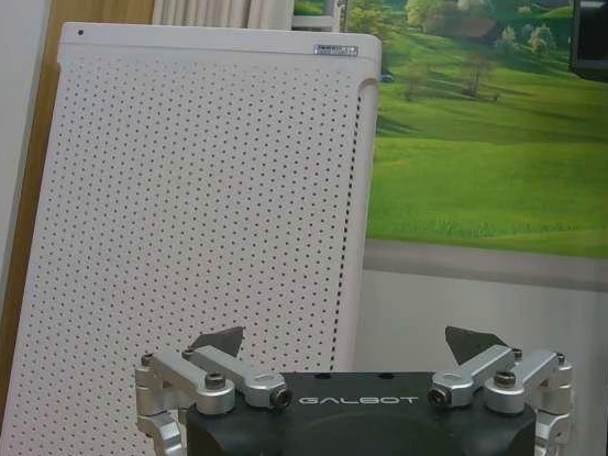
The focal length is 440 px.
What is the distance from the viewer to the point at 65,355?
2.315 ft

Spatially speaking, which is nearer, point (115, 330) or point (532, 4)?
point (115, 330)

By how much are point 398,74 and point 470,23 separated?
241mm

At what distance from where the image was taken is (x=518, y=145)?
1135 mm

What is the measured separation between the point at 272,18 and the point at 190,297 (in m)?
0.79

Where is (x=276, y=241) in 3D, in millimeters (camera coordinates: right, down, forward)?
(-42, 21, 674)

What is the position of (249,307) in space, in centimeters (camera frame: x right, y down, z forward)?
(-8.4, 12.3, 67.0)

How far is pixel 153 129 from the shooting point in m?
0.72

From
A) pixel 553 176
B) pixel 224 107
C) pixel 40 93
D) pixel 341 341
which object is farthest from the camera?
pixel 553 176

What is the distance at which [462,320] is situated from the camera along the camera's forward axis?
3.646 ft

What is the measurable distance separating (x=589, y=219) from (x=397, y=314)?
1.824ft

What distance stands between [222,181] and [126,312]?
25.8cm

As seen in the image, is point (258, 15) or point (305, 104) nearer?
point (305, 104)

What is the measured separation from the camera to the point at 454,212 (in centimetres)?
114.3

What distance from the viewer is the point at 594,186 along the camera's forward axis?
1.09m

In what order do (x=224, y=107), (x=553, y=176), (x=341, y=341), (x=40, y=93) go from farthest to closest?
(x=553, y=176) > (x=40, y=93) > (x=224, y=107) > (x=341, y=341)

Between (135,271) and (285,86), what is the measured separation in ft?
1.25

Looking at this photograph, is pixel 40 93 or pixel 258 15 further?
pixel 258 15

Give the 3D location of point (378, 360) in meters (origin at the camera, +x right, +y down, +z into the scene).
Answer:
(0.198, 0.354, 1.136)

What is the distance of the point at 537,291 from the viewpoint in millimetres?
1090

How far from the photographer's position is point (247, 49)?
71.3cm

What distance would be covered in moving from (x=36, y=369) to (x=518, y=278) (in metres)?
1.07

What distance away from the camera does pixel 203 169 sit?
27.71 inches
